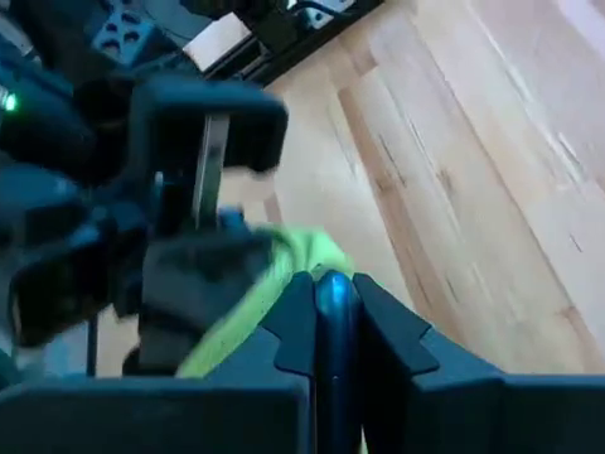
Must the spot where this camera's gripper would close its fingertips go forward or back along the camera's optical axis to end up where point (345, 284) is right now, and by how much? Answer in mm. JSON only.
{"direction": "back", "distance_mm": 19}

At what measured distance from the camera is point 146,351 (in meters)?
0.189

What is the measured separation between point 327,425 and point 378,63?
38.0 centimetres

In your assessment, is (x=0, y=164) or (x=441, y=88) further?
(x=441, y=88)

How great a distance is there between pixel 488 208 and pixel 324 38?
267 millimetres

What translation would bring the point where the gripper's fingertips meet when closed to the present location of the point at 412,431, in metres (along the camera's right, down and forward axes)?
(0.007, 0.012, -0.047)

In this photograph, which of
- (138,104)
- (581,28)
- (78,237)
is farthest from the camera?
(581,28)

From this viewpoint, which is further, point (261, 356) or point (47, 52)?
point (47, 52)

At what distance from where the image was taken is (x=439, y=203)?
316 millimetres

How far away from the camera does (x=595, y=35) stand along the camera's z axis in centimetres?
28.9

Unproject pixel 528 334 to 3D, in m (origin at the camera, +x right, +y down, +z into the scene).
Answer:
(0.141, 0.067, 0.254)

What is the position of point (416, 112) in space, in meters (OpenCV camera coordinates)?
(0.098, -0.098, 0.354)

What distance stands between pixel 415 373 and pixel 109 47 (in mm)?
254

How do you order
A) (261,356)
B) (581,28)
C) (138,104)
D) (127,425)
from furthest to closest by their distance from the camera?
(581,28) → (138,104) → (261,356) → (127,425)

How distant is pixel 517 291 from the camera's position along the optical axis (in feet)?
0.873

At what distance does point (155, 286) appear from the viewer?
17.2 centimetres

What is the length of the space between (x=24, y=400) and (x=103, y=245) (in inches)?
6.40

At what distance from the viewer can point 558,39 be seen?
304 millimetres

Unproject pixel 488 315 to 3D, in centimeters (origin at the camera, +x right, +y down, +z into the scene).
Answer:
(12.3, 5.9, 27.1)

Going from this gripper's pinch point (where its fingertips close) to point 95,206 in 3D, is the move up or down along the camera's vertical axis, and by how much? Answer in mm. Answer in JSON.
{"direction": "up", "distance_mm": 29}

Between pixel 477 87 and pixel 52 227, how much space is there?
1.026 feet

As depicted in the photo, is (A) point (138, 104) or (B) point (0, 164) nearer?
(A) point (138, 104)

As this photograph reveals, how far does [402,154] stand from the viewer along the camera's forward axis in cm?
34.9

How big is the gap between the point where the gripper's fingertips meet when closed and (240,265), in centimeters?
8.5

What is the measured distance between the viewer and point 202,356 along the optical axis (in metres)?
0.151

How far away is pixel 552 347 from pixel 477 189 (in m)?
0.117

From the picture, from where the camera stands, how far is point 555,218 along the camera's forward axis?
267 millimetres
